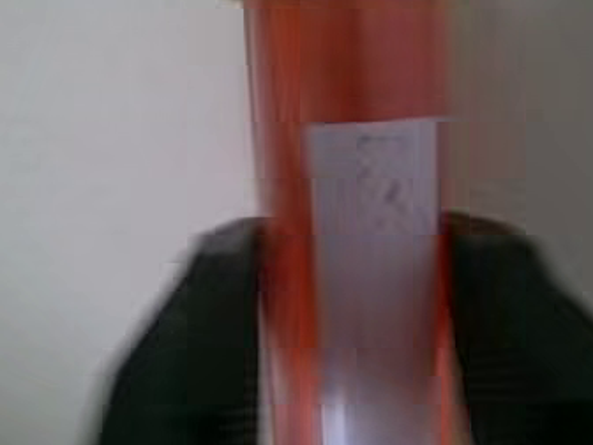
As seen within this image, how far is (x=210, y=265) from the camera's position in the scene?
87mm

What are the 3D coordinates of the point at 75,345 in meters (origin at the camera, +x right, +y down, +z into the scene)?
(-0.041, 0.023, 0.130)

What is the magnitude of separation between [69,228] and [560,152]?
0.277 feet

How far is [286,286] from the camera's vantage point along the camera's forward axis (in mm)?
95

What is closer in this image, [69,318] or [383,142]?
[383,142]

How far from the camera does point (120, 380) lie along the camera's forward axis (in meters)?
0.071

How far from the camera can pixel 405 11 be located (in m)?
0.083

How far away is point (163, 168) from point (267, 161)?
0.033 m

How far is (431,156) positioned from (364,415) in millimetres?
36

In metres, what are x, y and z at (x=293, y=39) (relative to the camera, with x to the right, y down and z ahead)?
(0.000, -0.023, 0.085)

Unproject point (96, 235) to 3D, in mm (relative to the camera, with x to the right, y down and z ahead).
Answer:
(-36, 2, 124)

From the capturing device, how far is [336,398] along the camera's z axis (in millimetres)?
95

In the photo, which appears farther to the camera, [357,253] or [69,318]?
[69,318]

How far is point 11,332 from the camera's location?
0.431 ft

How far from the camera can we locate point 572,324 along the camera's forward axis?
7.5cm

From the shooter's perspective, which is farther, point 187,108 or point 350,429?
point 187,108

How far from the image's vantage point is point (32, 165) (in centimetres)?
12.3

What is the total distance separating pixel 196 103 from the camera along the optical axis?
0.115 meters

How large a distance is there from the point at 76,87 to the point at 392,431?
76 mm
